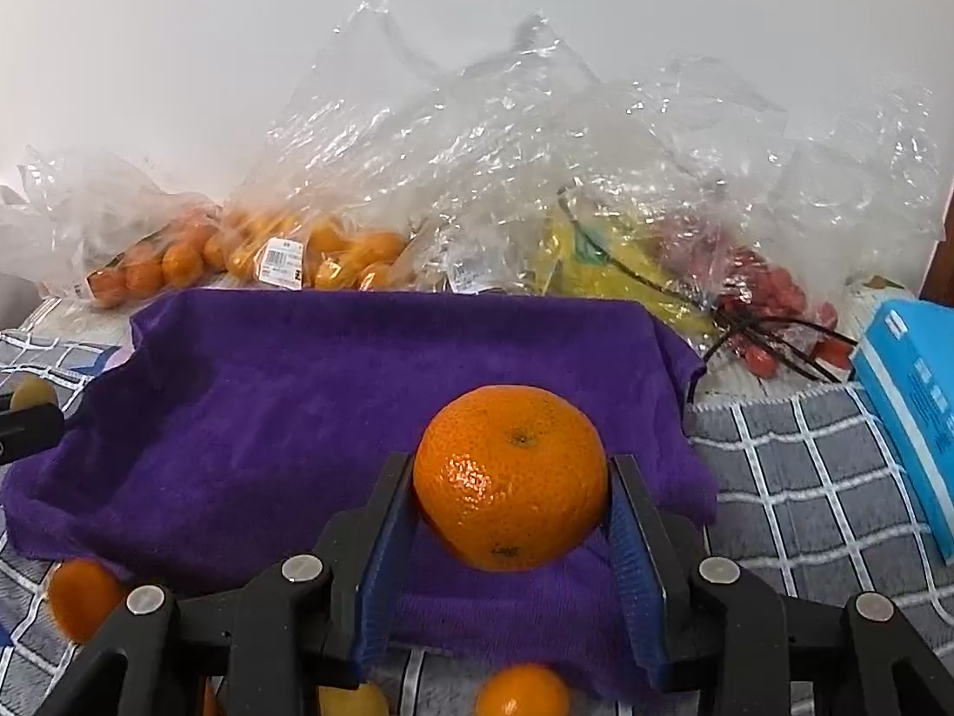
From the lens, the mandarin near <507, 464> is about 101 millimetres away.
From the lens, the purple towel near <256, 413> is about 296 millimetres away.
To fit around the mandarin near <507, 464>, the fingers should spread 39 millimetres.
